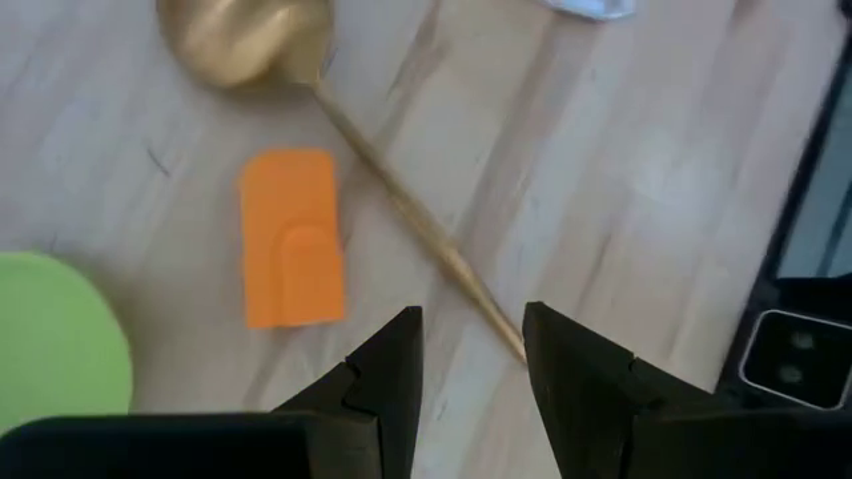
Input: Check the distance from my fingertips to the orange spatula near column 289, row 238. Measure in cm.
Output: 6.9 centimeters away.
